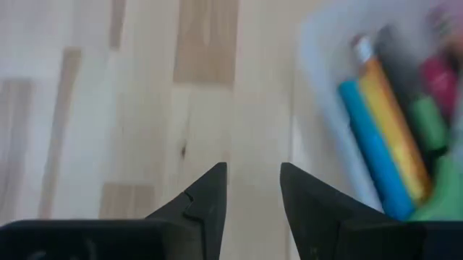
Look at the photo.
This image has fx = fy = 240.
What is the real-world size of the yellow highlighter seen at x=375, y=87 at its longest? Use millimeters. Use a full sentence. The physical length of the yellow highlighter seen at x=375, y=87 comes to roughly 120 millimeters.
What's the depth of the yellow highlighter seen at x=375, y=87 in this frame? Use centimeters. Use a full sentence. Measured from the camera, the yellow highlighter seen at x=375, y=87 is 16.8 centimeters away.
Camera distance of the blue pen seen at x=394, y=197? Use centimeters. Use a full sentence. In camera coordinates, the blue pen seen at x=394, y=197 has a depth of 15.2 centimeters.
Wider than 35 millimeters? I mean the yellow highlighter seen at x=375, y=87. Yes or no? no
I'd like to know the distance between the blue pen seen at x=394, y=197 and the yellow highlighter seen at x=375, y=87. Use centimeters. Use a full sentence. The real-world distance between the blue pen seen at x=394, y=197 and the yellow highlighter seen at x=375, y=87 is approximately 7.6 centimeters.
